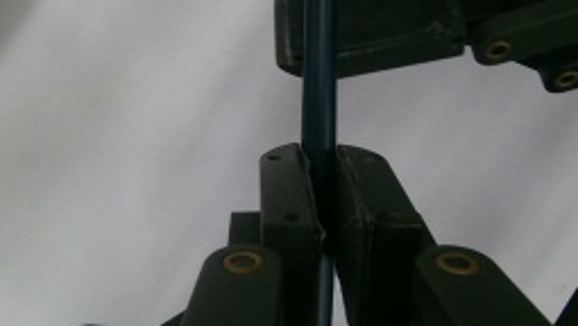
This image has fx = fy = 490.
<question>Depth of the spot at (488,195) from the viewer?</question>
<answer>20.4 cm</answer>
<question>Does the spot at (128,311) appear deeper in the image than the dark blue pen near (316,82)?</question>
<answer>Yes</answer>
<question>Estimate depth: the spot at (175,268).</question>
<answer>17.2 cm</answer>
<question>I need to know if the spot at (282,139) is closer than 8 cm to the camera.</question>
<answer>No</answer>
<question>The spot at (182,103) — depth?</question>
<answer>16.7 cm</answer>
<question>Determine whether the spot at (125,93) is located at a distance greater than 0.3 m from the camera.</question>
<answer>No</answer>
